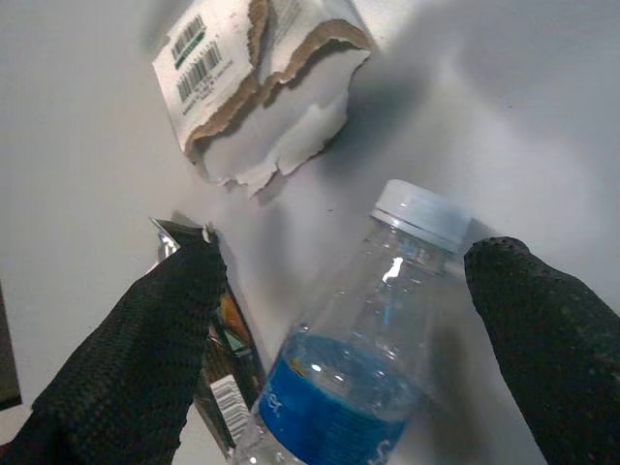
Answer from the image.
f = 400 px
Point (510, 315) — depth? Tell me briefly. 8.2 cm.
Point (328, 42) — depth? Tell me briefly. 14.9 cm.
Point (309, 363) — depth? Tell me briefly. 11.4 cm.
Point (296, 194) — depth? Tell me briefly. 17.1 cm.
